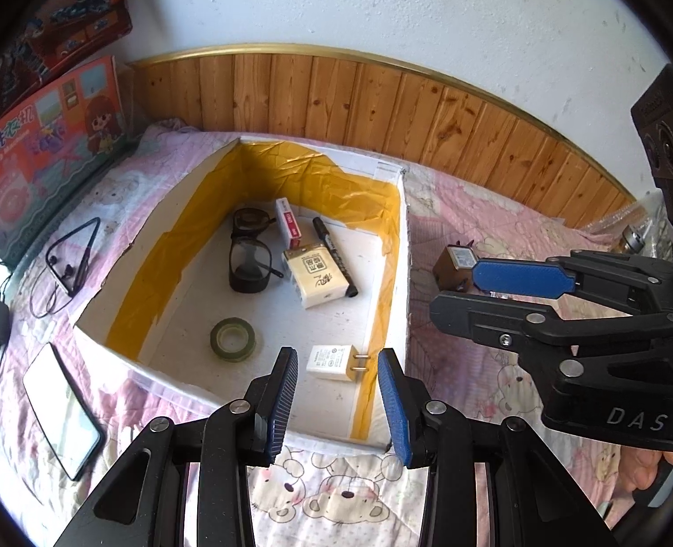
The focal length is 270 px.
The red-white pack at pixel x=289, y=224 to the tissue pack at pixel x=314, y=279, how far?
Answer: I get 81 millimetres.
Tell me how far into the scene the red-white pack at pixel x=289, y=224 sits, measured from the camera.
Answer: The camera is 332 millimetres from the red-white pack at pixel x=289, y=224.
Give the depth of the white charger plug at pixel x=332, y=362 relative to the camera.
Answer: I'd estimate 238 millimetres.
Need the camera-distance difference: the small brown tin at pixel x=456, y=266 minus the green tape roll at pixel x=233, y=339.
Answer: Around 61 millimetres, I think.
How far back from the lens is the tissue pack at pixel x=314, y=279?
Answer: It's about 302 millimetres away.
Find the depth of the black marker at pixel x=334, y=261.
Answer: Somewhere near 326 millimetres.
For the spot at x=515, y=459 and the spot at x=277, y=377, whose distance to the camera is larger?
Answer: Probably the spot at x=277, y=377.
